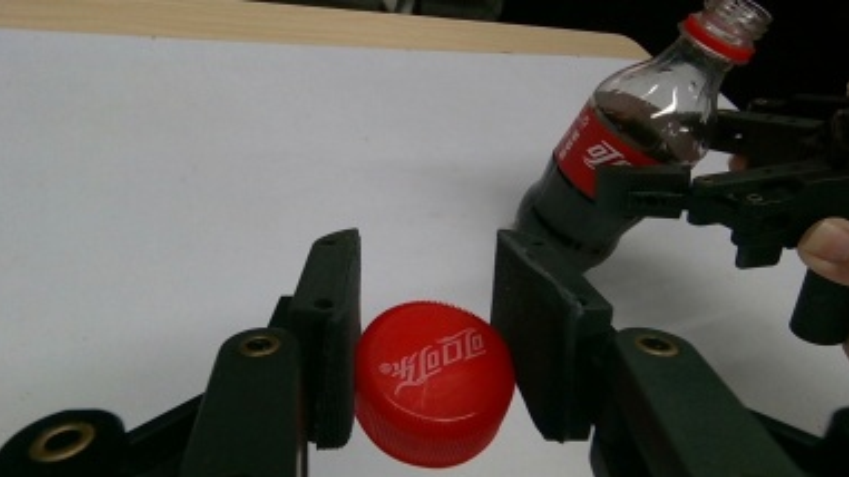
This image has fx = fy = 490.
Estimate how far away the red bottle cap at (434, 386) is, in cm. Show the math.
Real size: about 3.2 cm
Edges: (434, 302), (434, 466)
Size in pixels = 466 - 302 = 164 px
Distance = focal length * real size / size in pixels = 490 * 3.2 / 164 = 9.6 cm
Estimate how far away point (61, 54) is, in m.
0.28
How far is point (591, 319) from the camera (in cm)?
7.8
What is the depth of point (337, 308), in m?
0.08
